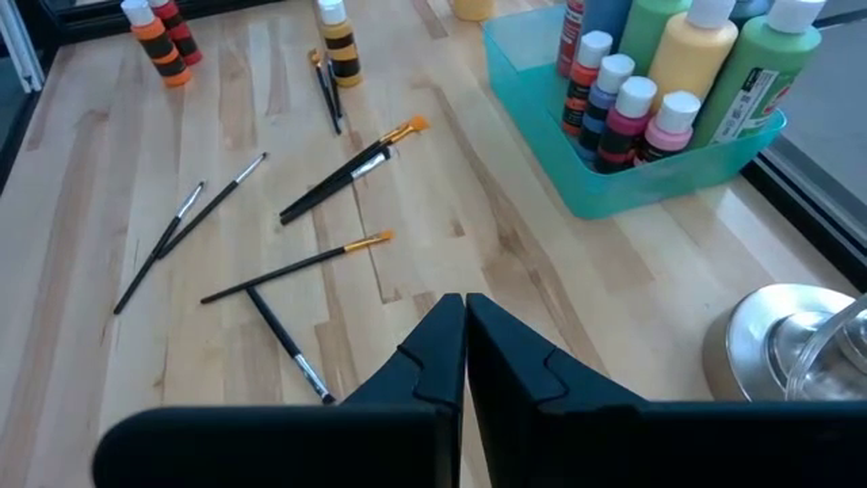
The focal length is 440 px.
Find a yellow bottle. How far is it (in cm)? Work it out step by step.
Location: (699, 34)
Edges: (662, 40), (720, 67)
Size in the image = √((720 − 662)² + (67 − 40)²) = 64 px
True size ≈ 4.7 cm
Depth = focal length × true size / size in the image = 440 × 4.7 / 64 = 32.3 cm
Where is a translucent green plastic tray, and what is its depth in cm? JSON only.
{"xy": [522, 34], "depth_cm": 49.1}
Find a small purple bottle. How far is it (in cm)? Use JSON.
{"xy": [618, 65], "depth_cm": 36.2}
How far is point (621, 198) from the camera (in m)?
0.374
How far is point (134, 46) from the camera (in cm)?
62.4
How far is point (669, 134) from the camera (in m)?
0.338
